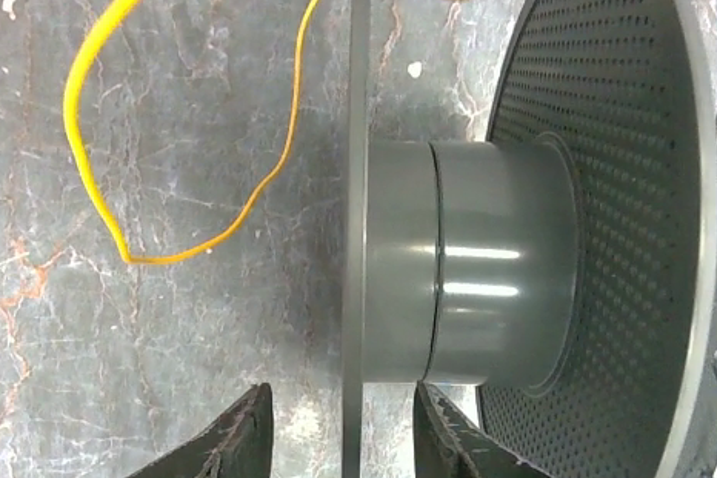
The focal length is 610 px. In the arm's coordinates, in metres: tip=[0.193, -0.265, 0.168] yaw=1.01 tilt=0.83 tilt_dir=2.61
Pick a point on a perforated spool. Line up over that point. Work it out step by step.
Perforated spool: at (605, 65)
Spot straight below the gripper: (340, 402)
Gap right in the picture: about 0.066 m
Gap up in the picture: about 0.083 m
Picture right, in the arm's axes = (cos(yaw), sin(yaw)) = (cos(1.01), sin(1.01)) = (0.532, 0.847)
Picture up, in the arm's axes = (-sin(yaw), cos(yaw)) = (-0.847, 0.532)
Move = gap right * picture right + gap up * picture up = 0.066 * (0.532, 0.847) + 0.083 * (-0.847, 0.532) = (-0.035, 0.100) m
New position = tip + move = (0.193, -0.265) + (-0.035, 0.100) = (0.158, -0.165) m
Length of the move = sqrt((-0.035)^2 + 0.100^2) = 0.106 m
Lined up to begin with (within 0.02 m)? 0.106 >= 0.02, so no
